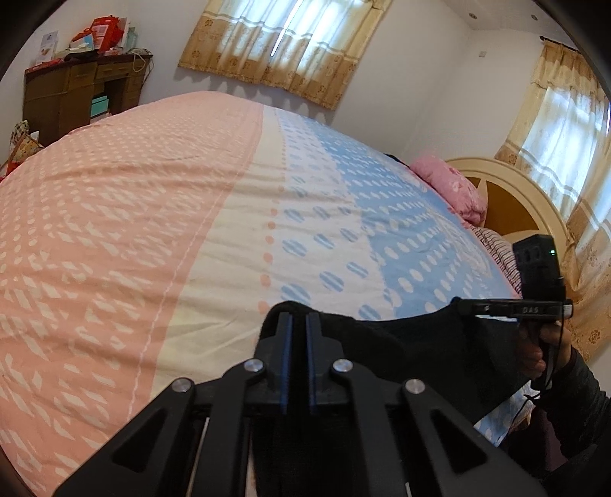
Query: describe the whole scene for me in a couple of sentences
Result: it's a bedroom with white walls, and a big bed with a patterned sheet in peach, cream and blue fills most of the view, with pillows by a curved headboard. a black piece of clothing lies at the near edge of the bed, and a hand on the right is holding a black handheld device. there's a cluttered wooden desk in the back left corner and light coming through patterned curtains.
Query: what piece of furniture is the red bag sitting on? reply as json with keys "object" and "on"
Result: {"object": "red bag", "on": "wooden desk"}
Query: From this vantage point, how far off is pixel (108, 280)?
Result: 5.0 in.
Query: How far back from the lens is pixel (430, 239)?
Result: 20.2 in.
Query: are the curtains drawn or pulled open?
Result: drawn shut
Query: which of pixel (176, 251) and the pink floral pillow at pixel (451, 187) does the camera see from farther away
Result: The pink floral pillow at pixel (451, 187).
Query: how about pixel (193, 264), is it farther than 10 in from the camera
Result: No.
